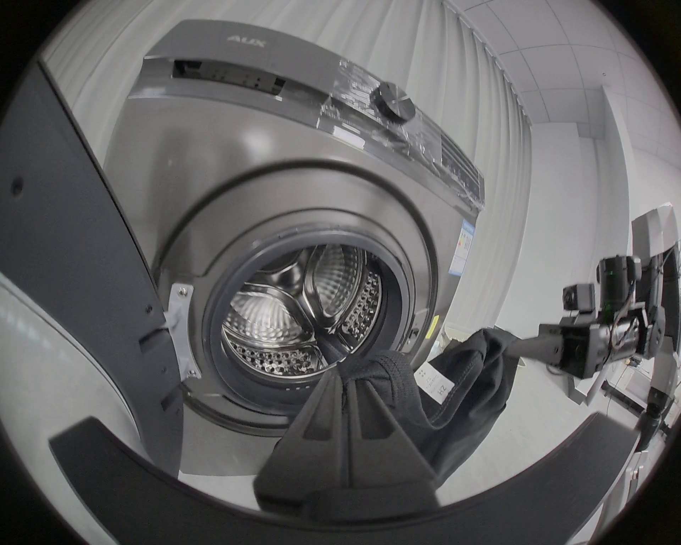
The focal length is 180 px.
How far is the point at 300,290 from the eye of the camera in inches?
20.53

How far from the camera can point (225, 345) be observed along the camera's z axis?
251 millimetres

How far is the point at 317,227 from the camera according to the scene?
200 mm

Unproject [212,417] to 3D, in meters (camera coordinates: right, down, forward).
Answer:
(-0.200, 0.228, 0.204)

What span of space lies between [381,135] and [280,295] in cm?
45.1

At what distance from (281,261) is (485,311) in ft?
6.384

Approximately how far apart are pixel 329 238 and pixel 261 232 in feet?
0.245

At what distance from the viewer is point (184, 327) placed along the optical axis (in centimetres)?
16.3

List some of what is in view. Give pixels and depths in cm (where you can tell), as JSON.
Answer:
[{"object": "cloth", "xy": [454, 397]}, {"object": "drum", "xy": [304, 312], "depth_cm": 55.2}]

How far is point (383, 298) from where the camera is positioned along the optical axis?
0.368m

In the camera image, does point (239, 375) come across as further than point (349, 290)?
No

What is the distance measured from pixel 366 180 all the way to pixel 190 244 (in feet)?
0.675

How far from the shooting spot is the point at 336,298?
0.622 metres

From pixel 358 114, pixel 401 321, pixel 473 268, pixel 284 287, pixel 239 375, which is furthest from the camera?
pixel 473 268

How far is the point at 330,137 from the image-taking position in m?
0.167

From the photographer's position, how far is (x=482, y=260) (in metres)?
1.182

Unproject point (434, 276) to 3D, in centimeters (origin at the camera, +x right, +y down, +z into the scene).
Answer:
(17.6, 0.9, 31.9)

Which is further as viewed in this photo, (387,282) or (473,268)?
(473,268)
